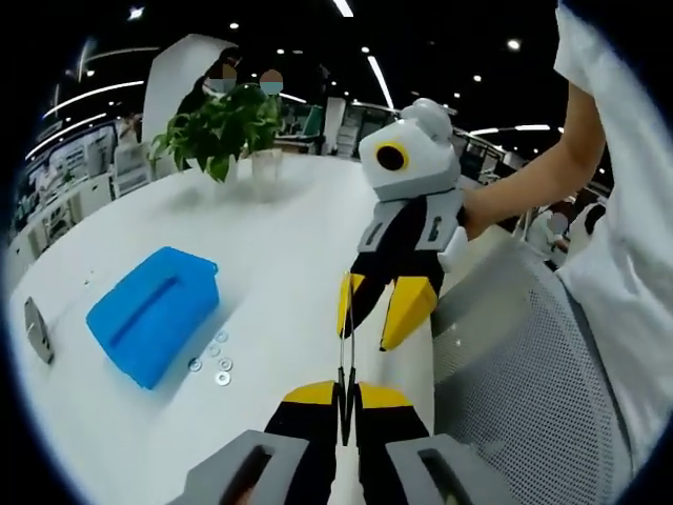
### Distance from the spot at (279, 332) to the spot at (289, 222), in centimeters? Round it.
I get 29 centimeters.

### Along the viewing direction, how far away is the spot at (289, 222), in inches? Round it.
I'd say 18 inches.

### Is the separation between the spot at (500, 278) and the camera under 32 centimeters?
Yes

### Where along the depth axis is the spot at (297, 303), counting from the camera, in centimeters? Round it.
Around 28 centimeters.

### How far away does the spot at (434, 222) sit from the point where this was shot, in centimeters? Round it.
Close to 15 centimeters.

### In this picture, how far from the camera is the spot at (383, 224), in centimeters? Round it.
Its depth is about 18 centimeters.

